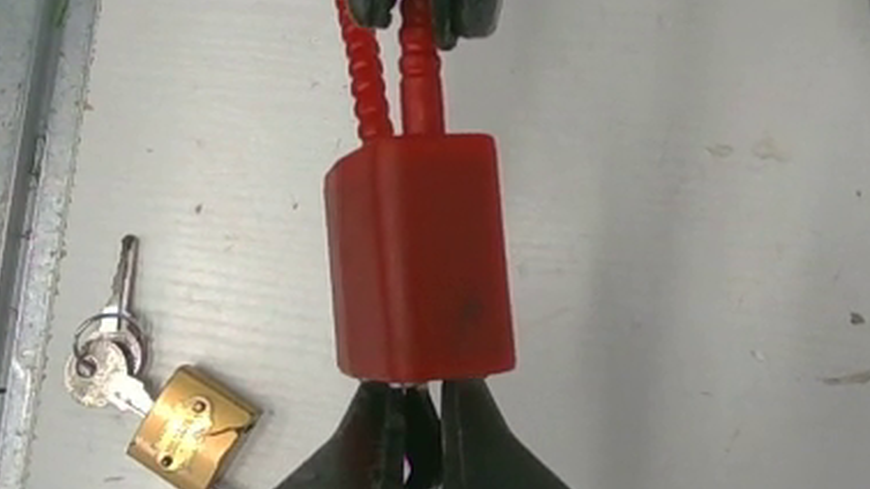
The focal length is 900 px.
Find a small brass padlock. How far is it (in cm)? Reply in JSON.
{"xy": [192, 427], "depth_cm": 25.2}
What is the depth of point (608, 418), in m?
0.253
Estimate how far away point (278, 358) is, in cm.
26.2
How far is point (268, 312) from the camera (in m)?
0.263
